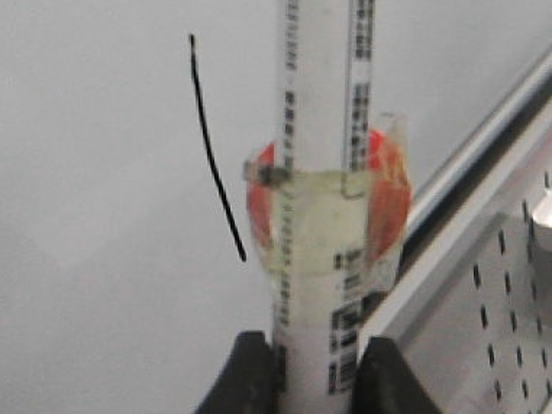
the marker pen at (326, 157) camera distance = 9.9 centimeters.
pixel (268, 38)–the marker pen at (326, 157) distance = 22.1 centimeters.
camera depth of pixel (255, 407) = 8.9 centimeters.
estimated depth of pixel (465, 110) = 44.9 centimeters.
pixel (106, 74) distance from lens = 25.6 centimeters.
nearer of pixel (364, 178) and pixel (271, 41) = Pixel (364, 178).
